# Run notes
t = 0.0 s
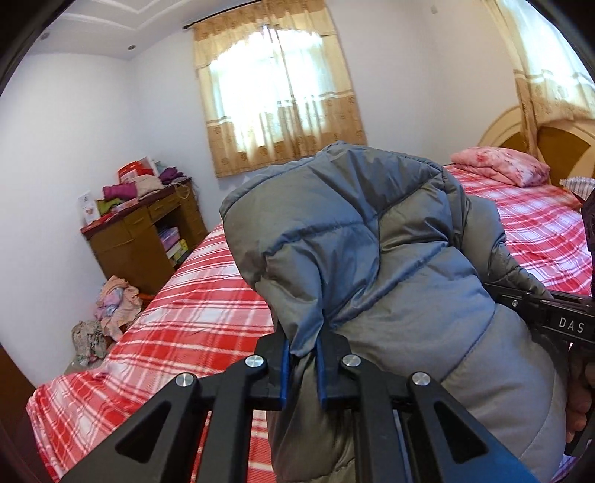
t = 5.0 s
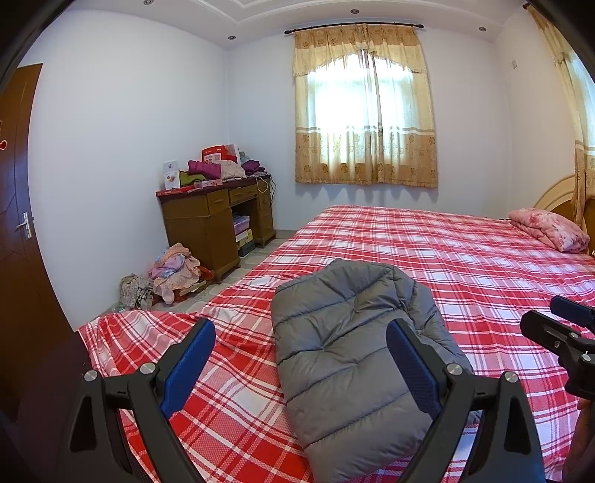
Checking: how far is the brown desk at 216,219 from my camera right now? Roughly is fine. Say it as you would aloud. One hundred seventy centimetres.
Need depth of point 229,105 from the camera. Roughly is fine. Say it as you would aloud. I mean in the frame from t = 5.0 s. Two hundred twenty-eight centimetres.
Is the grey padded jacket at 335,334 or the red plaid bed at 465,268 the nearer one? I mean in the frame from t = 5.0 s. The grey padded jacket.
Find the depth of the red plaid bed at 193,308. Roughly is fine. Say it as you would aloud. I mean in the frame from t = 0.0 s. Forty-three centimetres.
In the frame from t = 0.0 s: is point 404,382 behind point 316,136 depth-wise Nope.
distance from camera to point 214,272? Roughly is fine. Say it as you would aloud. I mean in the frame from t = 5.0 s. One hundred seventy-six centimetres.
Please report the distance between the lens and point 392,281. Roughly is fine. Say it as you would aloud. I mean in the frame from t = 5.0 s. Thirty-seven centimetres.
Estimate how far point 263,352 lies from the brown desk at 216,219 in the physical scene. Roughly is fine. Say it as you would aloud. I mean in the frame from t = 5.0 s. One hundred fifty-two centimetres.
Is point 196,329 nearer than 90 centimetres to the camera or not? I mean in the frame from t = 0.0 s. Yep.
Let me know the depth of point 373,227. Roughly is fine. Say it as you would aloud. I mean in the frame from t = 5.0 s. One hundred seven centimetres.
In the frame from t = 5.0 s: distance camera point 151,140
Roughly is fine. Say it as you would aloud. One hundred forty-eight centimetres.
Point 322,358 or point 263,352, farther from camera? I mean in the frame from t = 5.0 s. Point 263,352.
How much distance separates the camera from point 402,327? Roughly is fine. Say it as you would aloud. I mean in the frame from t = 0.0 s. Twelve centimetres.
